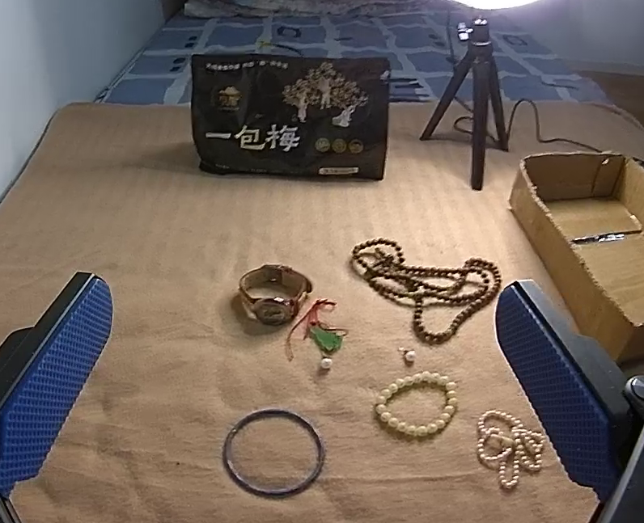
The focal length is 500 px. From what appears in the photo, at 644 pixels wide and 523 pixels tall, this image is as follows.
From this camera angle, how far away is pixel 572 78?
0.933 meters

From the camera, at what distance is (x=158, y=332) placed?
41.6 cm

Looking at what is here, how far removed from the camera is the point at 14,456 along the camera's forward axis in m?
0.070

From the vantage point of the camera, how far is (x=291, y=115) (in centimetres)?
56.6

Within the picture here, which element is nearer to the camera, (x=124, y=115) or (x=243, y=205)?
(x=243, y=205)

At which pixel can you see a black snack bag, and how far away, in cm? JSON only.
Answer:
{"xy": [294, 127], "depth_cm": 57.3}

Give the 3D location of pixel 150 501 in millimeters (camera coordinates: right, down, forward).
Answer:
(-113, 174, 305)

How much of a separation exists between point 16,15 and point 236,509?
0.635m

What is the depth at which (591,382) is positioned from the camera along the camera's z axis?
7.9 centimetres

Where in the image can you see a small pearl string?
(510, 446)

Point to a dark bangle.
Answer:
[273,452]

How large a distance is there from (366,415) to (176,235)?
277mm

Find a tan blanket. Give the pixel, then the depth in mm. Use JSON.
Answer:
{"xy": [152, 248], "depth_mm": 496}

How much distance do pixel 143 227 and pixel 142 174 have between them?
11.4 cm

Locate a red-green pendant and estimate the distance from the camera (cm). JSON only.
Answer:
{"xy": [326, 339], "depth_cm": 41.9}

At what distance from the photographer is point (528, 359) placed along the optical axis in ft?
0.332

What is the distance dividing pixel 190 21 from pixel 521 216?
1.040m

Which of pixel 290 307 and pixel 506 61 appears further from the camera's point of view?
pixel 506 61

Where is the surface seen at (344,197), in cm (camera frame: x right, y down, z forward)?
(2.6, -7.4, 57.6)

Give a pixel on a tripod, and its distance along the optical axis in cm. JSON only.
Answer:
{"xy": [480, 71], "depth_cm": 55.6}

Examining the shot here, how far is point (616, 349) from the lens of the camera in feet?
1.186

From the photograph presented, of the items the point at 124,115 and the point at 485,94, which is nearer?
the point at 485,94

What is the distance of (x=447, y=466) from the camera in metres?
0.333
